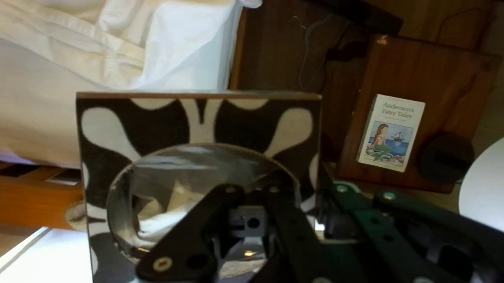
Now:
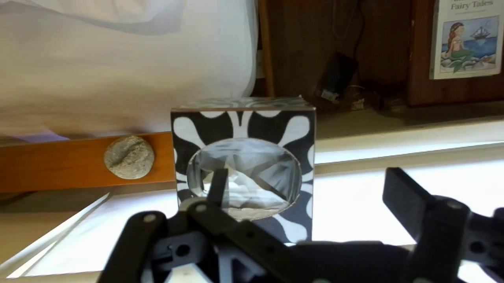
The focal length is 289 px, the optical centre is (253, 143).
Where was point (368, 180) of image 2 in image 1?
hidden
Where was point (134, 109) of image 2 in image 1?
hidden
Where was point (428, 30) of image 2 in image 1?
[362, 122]
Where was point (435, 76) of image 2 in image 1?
[360, 159]
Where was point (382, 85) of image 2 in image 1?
[327, 139]
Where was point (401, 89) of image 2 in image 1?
[335, 157]
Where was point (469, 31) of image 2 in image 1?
[391, 133]
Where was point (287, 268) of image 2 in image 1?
on the gripper
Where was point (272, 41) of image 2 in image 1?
[243, 74]
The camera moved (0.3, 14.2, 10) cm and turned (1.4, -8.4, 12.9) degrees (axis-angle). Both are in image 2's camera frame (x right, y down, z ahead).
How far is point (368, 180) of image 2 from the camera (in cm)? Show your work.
Same point in image 1: hidden, so can't triangulate
Depth ≈ 47.3 cm
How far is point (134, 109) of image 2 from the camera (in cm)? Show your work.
Same point in image 1: hidden, so can't triangulate
Depth ≈ 47.4 cm
